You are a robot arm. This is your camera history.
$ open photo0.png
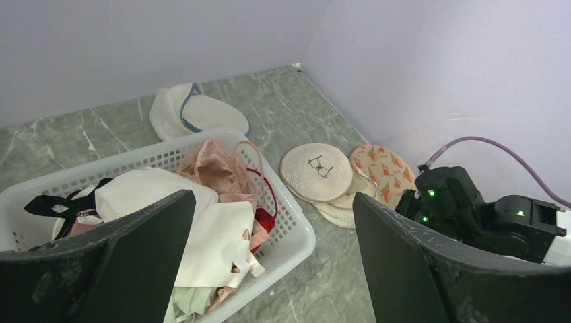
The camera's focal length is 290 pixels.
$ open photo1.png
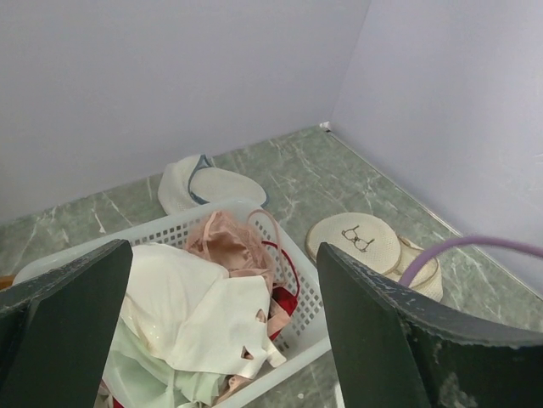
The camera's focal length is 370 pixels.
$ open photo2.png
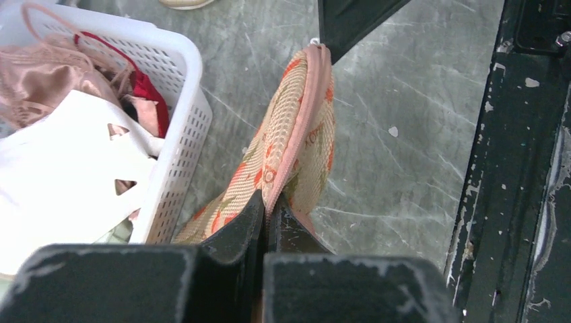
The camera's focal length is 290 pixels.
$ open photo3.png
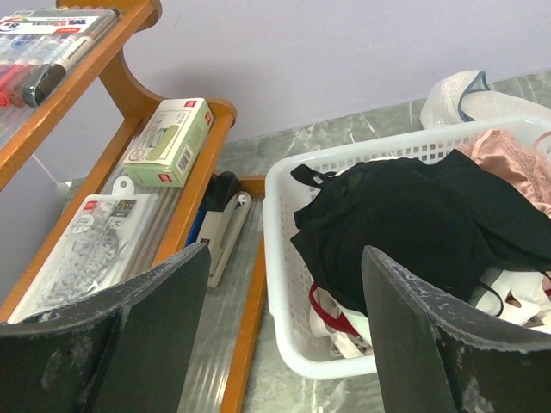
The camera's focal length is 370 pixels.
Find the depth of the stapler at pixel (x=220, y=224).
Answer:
48 cm
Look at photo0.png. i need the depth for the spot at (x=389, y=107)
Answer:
79 cm
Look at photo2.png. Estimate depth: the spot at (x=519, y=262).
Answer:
25 cm
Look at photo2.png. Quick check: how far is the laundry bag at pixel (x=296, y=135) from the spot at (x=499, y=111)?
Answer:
25 cm
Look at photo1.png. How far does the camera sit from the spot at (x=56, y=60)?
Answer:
48 cm
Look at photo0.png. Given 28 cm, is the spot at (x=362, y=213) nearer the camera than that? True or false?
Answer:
True
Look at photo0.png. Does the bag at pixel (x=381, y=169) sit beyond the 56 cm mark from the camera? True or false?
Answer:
True
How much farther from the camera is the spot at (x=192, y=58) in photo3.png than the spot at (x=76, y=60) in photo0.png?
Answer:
8 cm
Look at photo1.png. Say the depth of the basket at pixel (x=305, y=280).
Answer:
50 cm
